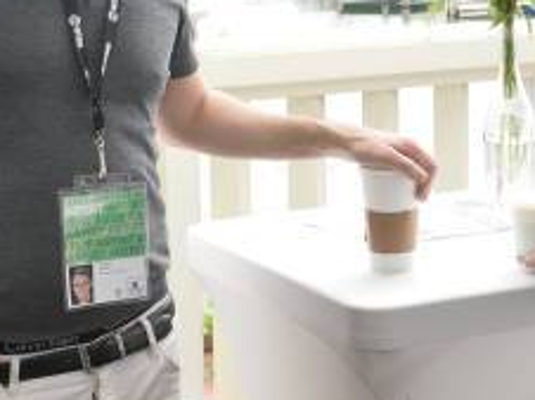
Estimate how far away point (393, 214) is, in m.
2.307
